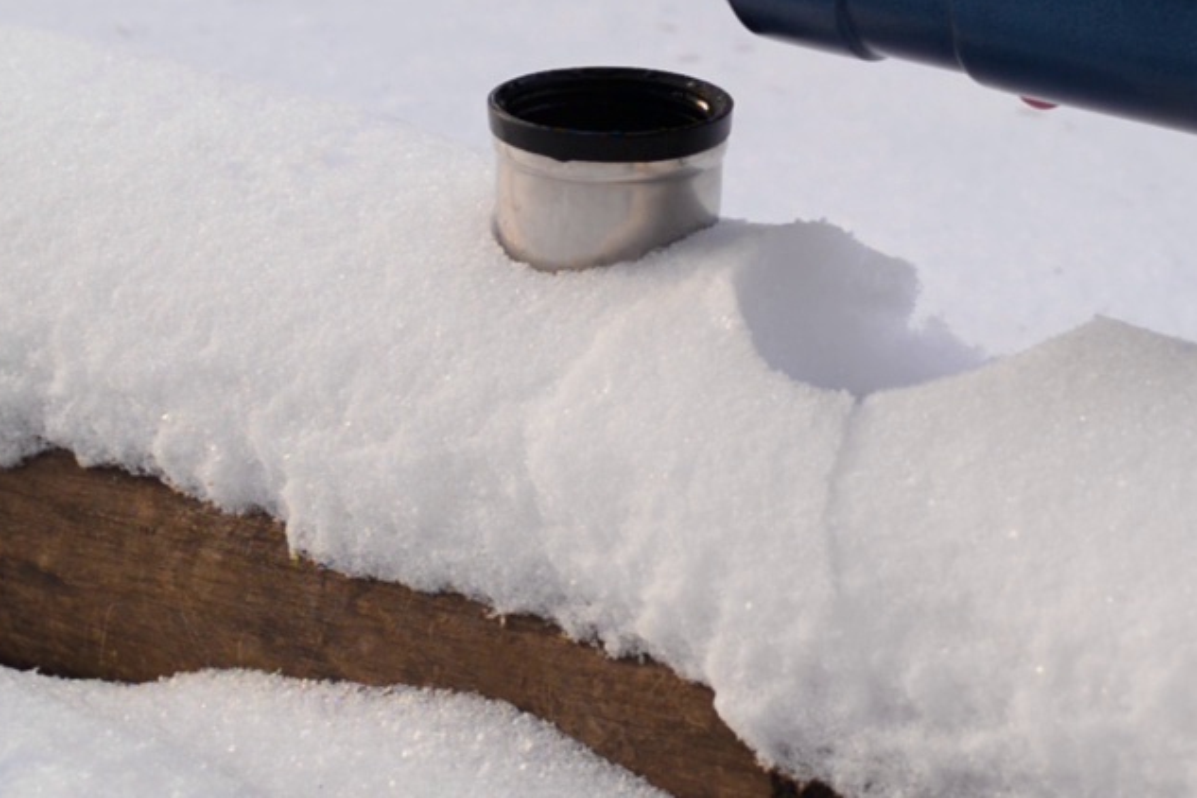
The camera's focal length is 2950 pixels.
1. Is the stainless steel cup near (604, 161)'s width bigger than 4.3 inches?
No.
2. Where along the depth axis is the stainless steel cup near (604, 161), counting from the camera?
Looks like 31.6 inches.
